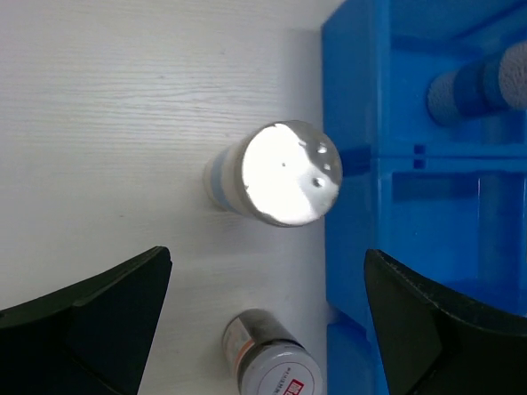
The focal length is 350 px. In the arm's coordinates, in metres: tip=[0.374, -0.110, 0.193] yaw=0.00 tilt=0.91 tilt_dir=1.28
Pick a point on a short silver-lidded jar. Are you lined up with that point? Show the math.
Short silver-lidded jar: pixel (279, 177)
Spot straight below the gripper: (204, 229)
Gap right in the image ≈ 0.018 m
Gap up in the image ≈ 0.037 m
Image right, in the arm's axes = (cos(yaw), sin(yaw)) = (cos(0.00), sin(0.00)) = (1.000, 0.000)
Image up, in the arm's axes = (-sin(yaw), cos(yaw)) = (0.000, 1.000)
Move = gap right × image right + gap up × image up = 0.018 × (1.000, 0.000) + 0.037 × (0.000, 1.000) = (0.018, 0.037) m
New position = tip + move = (0.374, -0.110) + (0.018, 0.037) = (0.392, -0.073) m
Distance to move = √(0.018² + 0.037²) = 0.041 m
Lined up (within 0.02 m)? 0.041 ≥ 0.02, so no
